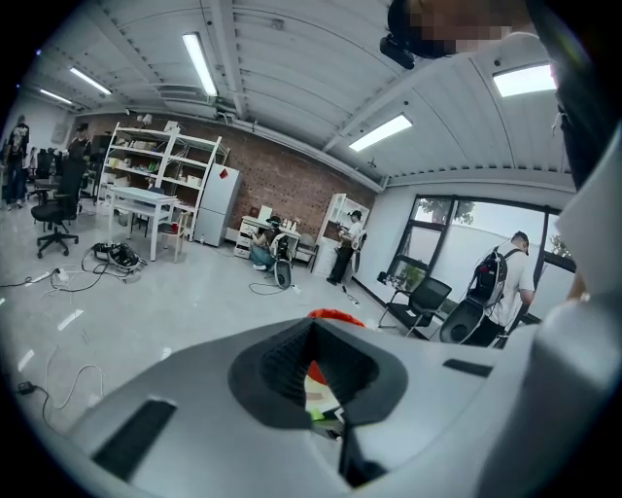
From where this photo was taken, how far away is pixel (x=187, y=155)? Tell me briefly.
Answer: The camera is 7.2 feet from pixel (x=187, y=155).
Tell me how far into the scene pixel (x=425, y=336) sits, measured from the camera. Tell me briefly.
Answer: About 5.9 feet from the camera.
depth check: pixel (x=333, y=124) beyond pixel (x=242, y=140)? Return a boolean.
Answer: false
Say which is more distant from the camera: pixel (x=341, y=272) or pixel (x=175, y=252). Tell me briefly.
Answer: pixel (x=341, y=272)
